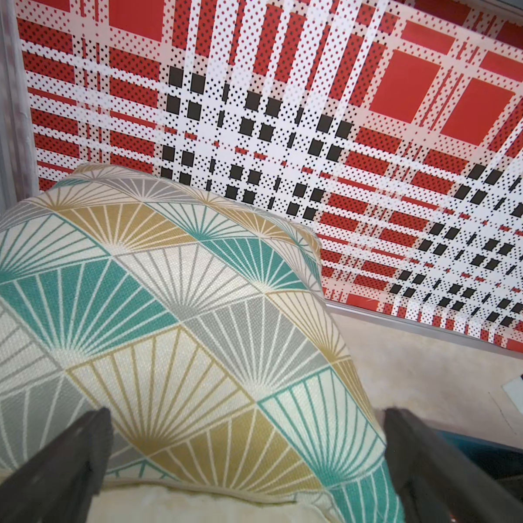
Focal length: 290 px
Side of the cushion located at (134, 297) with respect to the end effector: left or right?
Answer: Left
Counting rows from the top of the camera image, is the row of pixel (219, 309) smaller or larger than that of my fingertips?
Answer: Smaller
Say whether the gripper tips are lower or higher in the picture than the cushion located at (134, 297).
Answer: Lower
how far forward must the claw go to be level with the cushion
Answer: About 116 millimetres
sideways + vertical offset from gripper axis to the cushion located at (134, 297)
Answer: 80 millimetres to the left, then 31 millimetres down
